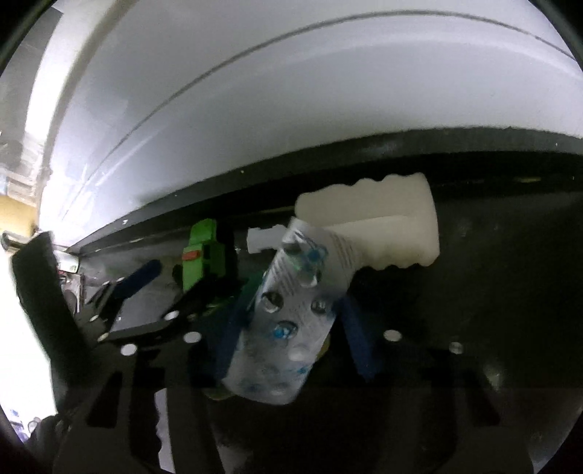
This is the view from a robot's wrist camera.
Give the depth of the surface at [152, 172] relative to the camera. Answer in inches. About 5.6 inches.
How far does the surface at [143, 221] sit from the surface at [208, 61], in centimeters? About 18.9 centimeters, straight-line.
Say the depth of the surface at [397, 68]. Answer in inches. Roughly 2.6 inches from the viewpoint.
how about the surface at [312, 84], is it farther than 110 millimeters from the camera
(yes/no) No
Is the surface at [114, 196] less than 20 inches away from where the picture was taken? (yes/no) Yes
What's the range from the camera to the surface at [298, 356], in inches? About 4.2 inches.
